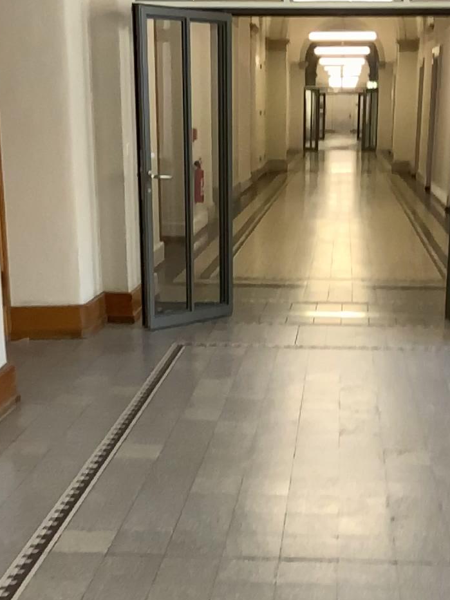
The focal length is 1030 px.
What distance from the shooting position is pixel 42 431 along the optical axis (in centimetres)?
483

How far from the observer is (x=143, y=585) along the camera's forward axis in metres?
3.26

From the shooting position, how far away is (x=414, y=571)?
3.32m

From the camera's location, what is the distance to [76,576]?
10.9 feet

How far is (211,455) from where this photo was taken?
4.49 meters

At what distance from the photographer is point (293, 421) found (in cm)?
492
